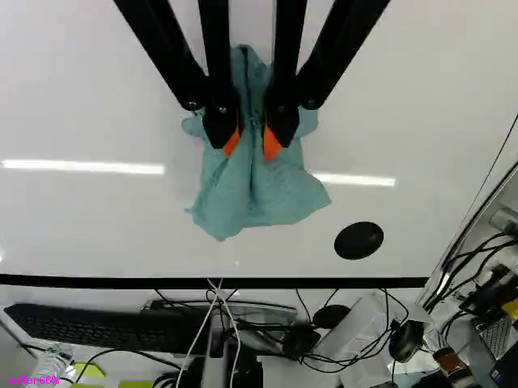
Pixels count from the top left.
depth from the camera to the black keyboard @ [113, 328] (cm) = 39.9
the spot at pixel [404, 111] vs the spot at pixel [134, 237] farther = spot at pixel [134, 237]
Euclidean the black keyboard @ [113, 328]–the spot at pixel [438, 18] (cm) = 72.7
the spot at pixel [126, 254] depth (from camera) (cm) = 35.6
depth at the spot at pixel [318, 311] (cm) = 43.2
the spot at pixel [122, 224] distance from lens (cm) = 32.6
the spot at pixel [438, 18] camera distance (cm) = 20.4
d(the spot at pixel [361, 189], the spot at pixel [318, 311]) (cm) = 30.2
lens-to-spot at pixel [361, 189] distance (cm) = 31.0
